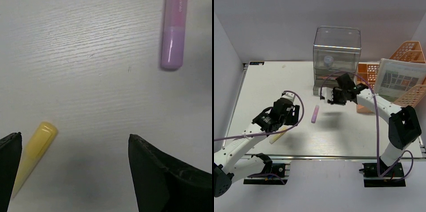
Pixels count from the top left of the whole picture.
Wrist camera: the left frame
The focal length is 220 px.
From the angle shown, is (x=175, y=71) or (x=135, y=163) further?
(x=175, y=71)

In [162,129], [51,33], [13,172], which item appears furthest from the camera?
[162,129]

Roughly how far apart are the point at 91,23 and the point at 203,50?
0.140m

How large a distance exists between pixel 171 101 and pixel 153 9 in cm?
11.4

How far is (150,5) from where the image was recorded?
10.68 inches

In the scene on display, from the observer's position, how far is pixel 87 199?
0.936ft

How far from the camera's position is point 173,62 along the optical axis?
0.263m

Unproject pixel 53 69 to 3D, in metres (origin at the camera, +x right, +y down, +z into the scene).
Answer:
(-0.065, -0.044, 0.267)

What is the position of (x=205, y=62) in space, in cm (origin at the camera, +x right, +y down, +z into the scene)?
(12.1, -5.3, 28.3)

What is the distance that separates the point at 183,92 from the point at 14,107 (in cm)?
21.2

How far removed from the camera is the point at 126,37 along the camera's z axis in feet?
0.892

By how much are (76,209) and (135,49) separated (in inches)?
8.71

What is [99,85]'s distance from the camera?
0.274m

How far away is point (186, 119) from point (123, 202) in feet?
0.444

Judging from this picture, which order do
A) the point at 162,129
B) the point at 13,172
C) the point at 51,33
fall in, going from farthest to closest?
the point at 162,129 > the point at 51,33 > the point at 13,172

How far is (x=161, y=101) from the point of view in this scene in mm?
282

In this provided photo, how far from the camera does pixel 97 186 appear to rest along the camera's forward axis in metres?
0.285

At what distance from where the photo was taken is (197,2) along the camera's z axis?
276 millimetres

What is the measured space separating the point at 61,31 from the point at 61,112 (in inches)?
3.91

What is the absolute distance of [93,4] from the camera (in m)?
0.265

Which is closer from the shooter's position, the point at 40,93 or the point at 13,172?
the point at 13,172

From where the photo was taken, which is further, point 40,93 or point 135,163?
point 40,93

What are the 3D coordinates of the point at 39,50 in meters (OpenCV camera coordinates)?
(-0.081, -0.067, 0.263)
